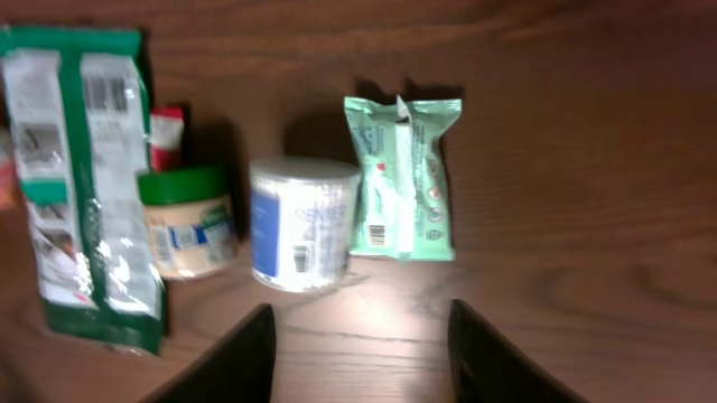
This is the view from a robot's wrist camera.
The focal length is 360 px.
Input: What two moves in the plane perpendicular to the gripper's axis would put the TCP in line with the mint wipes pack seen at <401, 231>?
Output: Right 35 millimeters, down 67 millimeters
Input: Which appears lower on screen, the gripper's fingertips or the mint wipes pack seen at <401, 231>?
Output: The gripper's fingertips
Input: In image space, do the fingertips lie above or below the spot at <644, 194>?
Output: Below
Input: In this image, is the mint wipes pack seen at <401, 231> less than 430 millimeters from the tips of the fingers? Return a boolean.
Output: True
